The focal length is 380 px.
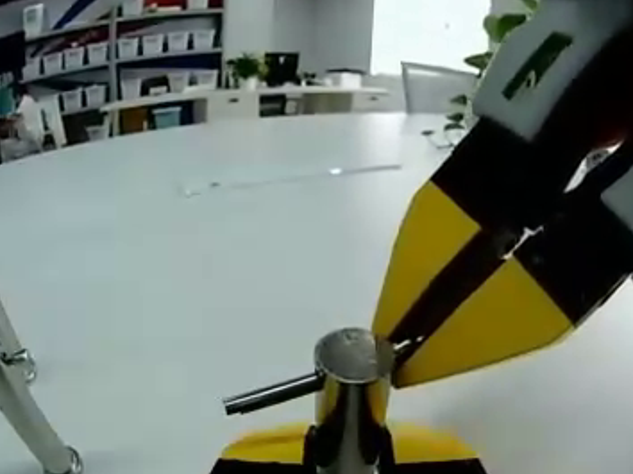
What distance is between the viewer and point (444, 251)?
88 millimetres

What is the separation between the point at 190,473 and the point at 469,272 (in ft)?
0.383

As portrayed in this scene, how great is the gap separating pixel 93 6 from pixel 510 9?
16.717 feet

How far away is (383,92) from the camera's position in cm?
318.0

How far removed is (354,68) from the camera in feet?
14.684

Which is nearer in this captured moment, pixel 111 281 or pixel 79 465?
pixel 79 465

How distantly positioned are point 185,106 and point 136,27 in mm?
1381

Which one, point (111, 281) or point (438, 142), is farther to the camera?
point (438, 142)

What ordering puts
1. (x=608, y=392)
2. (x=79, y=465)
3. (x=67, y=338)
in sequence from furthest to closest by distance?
(x=67, y=338) → (x=608, y=392) → (x=79, y=465)

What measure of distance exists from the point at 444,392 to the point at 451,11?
12.018 feet

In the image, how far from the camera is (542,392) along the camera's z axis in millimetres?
144

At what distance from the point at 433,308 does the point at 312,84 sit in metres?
3.784

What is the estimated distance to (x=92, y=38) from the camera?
392.1 cm

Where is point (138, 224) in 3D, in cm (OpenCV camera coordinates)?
(-16.4, -1.3, 32.4)

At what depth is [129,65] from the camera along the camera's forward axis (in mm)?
4138

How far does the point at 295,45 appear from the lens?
507.5 centimetres

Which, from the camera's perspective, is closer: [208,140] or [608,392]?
[608,392]

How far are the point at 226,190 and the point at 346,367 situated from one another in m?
0.349

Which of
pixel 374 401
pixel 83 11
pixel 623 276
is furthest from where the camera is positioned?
pixel 83 11

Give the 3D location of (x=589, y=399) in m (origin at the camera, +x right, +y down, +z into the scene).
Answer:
(0.130, 0.077, 0.135)

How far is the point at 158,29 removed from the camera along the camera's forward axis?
4179 millimetres

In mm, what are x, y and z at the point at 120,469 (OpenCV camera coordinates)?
(-76, 86, 110)

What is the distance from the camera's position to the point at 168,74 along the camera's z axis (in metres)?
4.375
